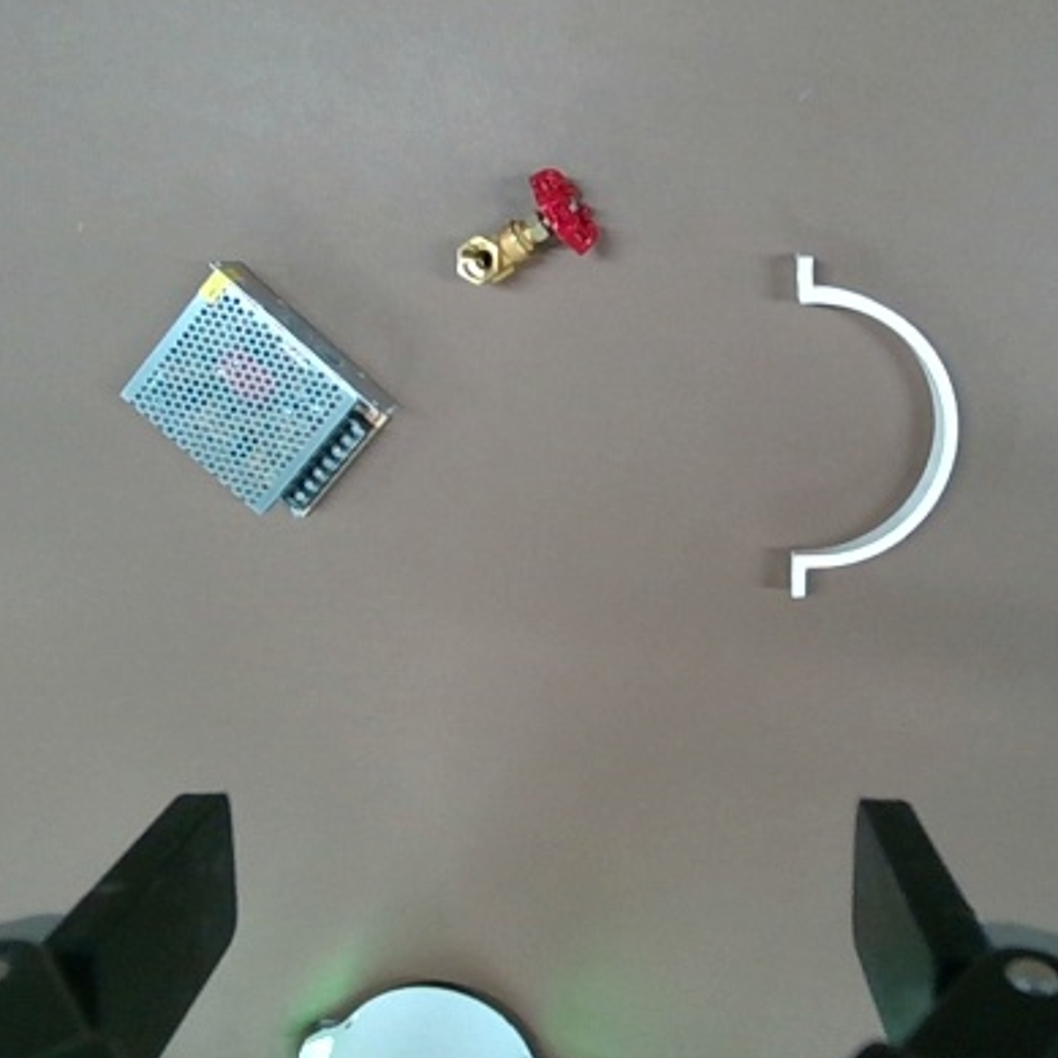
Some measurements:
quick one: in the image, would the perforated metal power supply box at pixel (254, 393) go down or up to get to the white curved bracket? down
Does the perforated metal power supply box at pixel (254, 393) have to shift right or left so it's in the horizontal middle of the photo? right
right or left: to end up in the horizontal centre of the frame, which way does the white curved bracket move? left
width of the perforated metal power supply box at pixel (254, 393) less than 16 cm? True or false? True.
